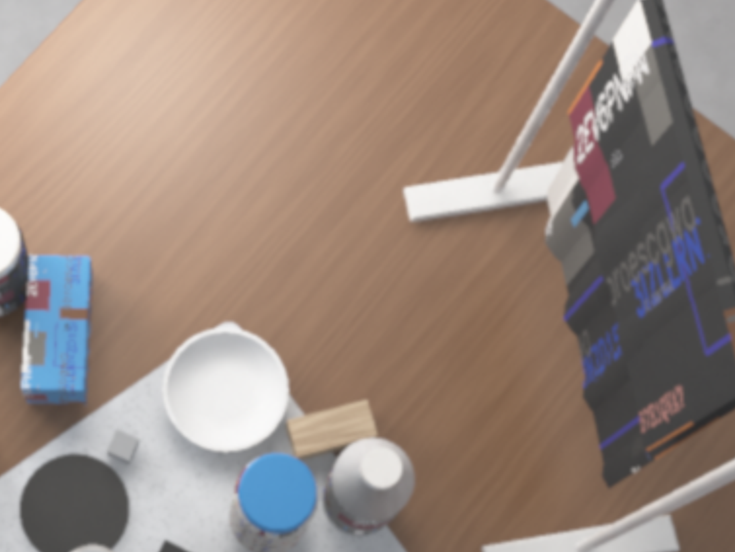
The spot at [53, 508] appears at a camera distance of 1.4m.
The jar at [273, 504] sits 1.3m from the camera.
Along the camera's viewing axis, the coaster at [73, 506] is 1.4m out.
